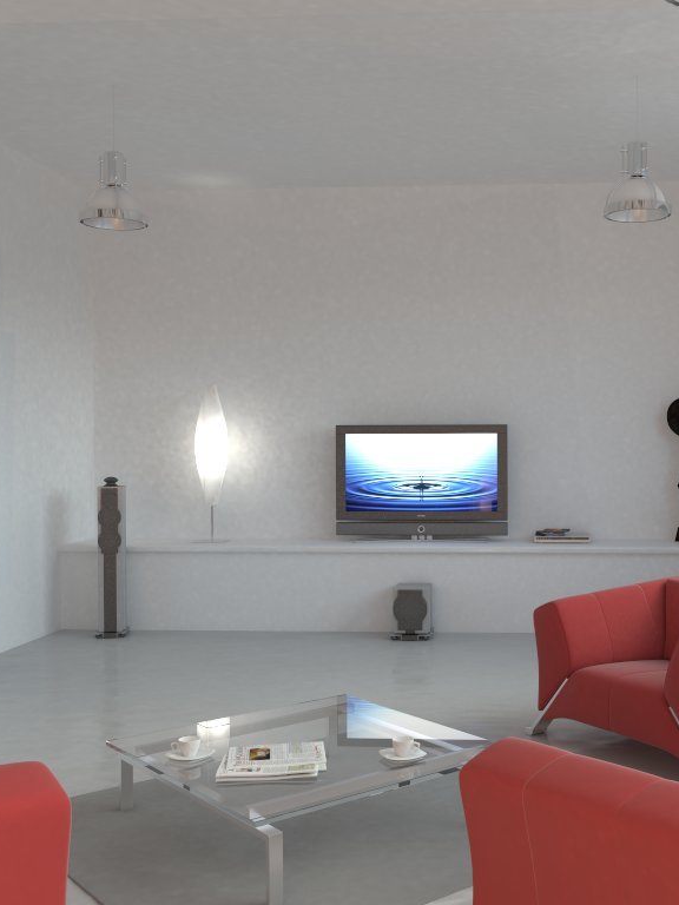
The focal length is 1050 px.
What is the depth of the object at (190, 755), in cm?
380.8
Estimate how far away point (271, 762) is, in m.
3.704
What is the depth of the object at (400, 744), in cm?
380.0
